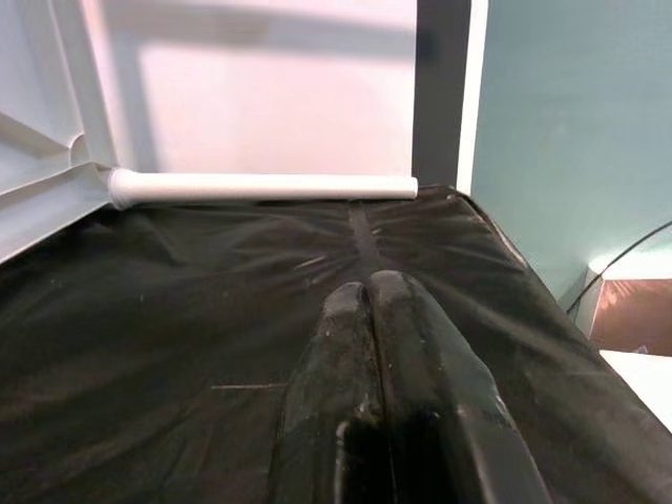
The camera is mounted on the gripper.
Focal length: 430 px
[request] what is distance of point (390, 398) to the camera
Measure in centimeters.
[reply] Roughly 6.2 cm.
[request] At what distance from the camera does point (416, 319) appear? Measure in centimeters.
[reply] That's 6.9 cm.
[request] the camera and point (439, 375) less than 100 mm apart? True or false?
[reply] True
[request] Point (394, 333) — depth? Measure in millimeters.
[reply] Roughly 69 mm from the viewpoint.
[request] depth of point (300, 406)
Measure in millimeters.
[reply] Its depth is about 58 mm.
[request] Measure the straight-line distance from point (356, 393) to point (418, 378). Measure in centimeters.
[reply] Roughly 0.9 cm.
